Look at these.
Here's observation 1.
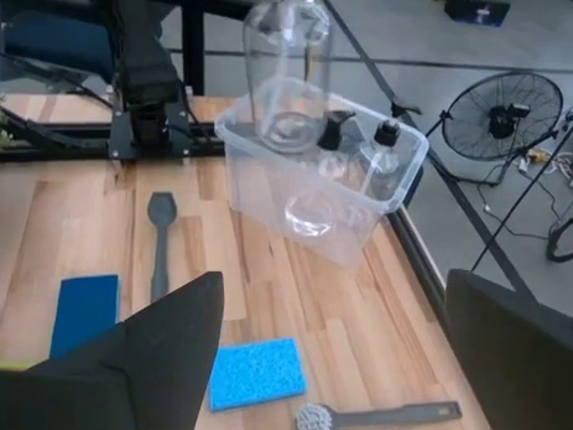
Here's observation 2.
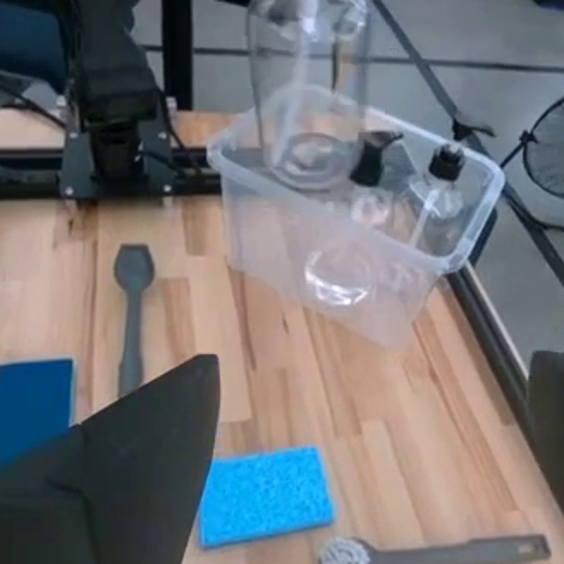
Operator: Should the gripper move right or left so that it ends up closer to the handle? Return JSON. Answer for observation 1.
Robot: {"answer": "right"}
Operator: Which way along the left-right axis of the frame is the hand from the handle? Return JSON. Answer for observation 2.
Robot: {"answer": "left"}
